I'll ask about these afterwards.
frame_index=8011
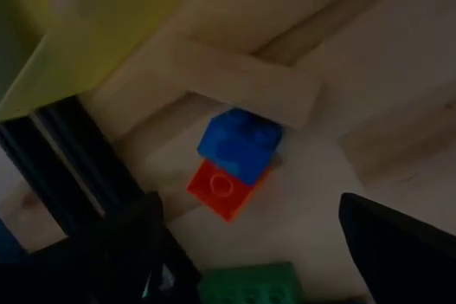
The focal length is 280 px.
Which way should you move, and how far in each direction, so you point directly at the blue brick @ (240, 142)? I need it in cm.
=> 0.5 centimetres left, 1.8 centimetres up.
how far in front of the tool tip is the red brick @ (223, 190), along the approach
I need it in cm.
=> Around 3.6 centimetres.
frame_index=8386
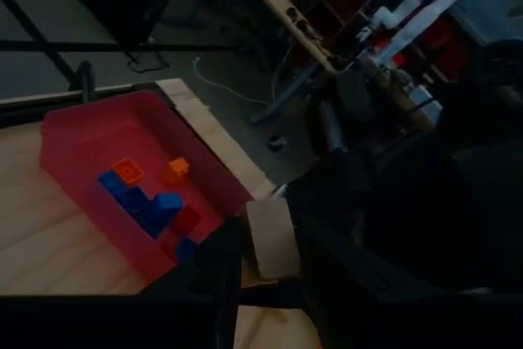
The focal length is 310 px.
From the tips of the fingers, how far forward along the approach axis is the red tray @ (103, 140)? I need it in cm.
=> Around 33.7 centimetres.
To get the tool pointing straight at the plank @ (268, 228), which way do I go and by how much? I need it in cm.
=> 0.2 centimetres left, 0.7 centimetres up.
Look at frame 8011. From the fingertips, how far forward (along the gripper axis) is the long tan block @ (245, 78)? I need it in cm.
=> Around 4.3 centimetres.
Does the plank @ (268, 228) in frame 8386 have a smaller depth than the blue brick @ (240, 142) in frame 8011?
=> Yes.
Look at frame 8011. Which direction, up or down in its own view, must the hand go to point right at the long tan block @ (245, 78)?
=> Up.
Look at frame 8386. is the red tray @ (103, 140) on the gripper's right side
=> No.
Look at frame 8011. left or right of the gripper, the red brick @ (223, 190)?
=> Left.
